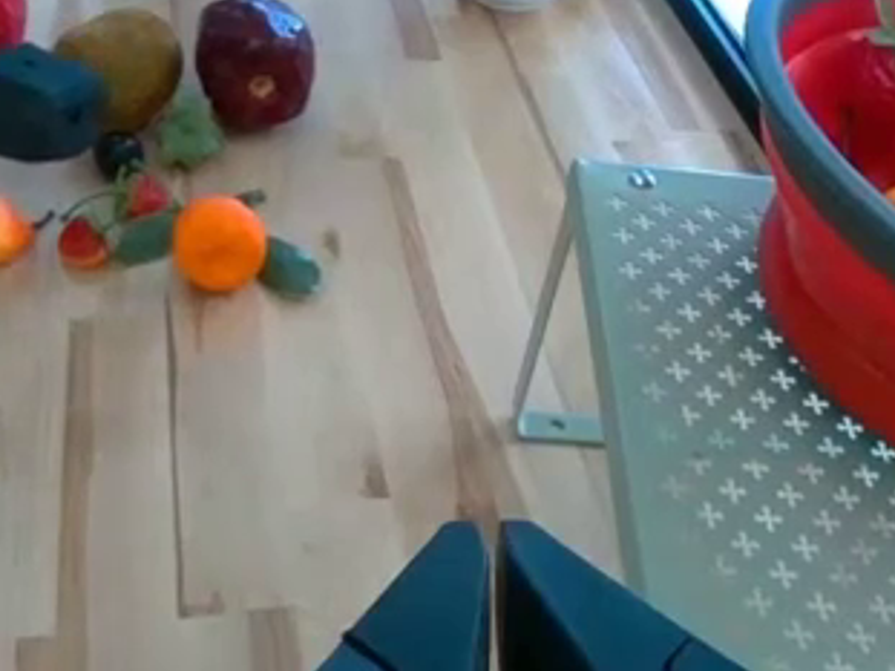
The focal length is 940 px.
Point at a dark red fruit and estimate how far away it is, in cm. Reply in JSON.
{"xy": [257, 47], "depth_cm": 48.6}
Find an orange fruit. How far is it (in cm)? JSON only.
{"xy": [217, 240], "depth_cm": 42.6}
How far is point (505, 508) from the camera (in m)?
0.392
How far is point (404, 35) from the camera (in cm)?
60.4
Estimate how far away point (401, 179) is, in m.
0.514
